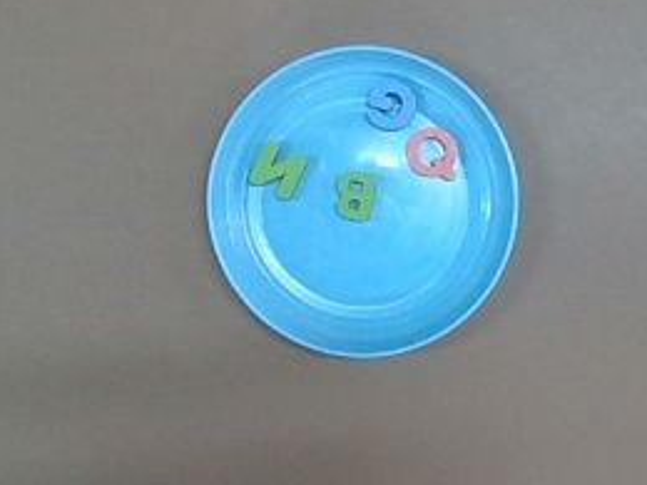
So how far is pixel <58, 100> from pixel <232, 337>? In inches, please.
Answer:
7.6 inches.
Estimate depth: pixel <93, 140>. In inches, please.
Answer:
25.9 inches.
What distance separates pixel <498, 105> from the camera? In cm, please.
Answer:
62.7 centimeters.
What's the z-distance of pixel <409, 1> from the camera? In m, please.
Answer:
0.631 meters.
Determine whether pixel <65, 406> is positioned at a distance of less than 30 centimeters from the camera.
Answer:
No.
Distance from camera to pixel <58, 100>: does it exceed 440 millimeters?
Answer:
Yes.
